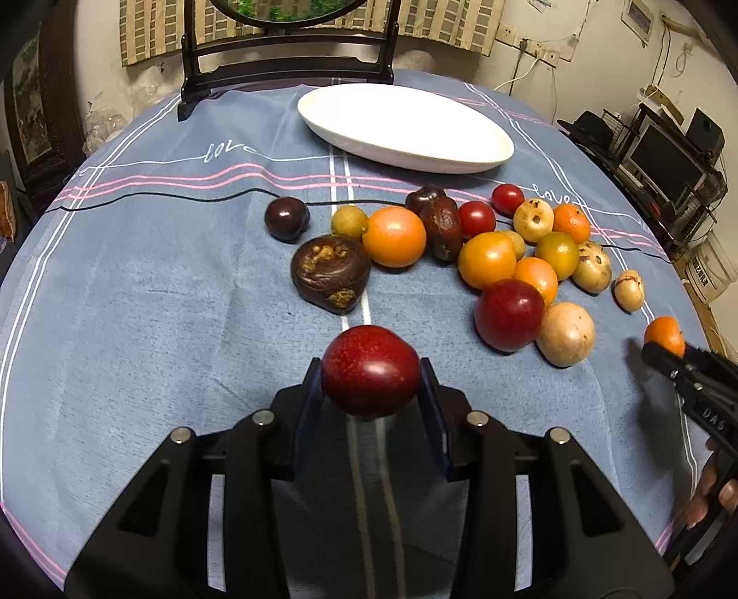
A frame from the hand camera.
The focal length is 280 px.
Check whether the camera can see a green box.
No
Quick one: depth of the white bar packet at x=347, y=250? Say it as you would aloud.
No white bar packet in this image
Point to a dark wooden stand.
x=286, y=60
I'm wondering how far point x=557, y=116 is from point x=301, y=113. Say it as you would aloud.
Fifty-five inches
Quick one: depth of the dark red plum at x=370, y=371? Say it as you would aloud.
Four inches
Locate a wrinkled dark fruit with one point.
x=330, y=273
